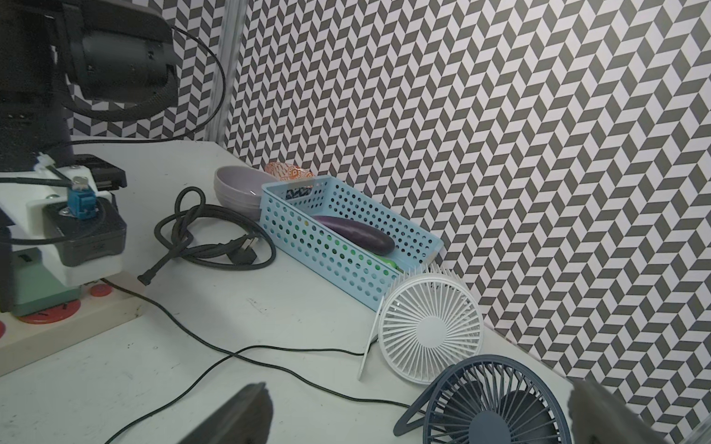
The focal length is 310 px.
The spot at pixel (626, 129) appears at a camera distance of 412mm.
Seen from the camera, the white desk fan at (431, 328) lies at a depth of 370mm.
From the camera's viewpoint, the closer of the spot at pixel (332, 377) and the spot at pixel (422, 217) is the spot at pixel (332, 377).
Between the white desk fan at (431, 328) and the spot at pixel (332, 377), the distance is 128mm.
The range from the camera to the spot at pixel (603, 93) is 420mm.
The spot at pixel (702, 384) appears at a camera distance of 414mm.
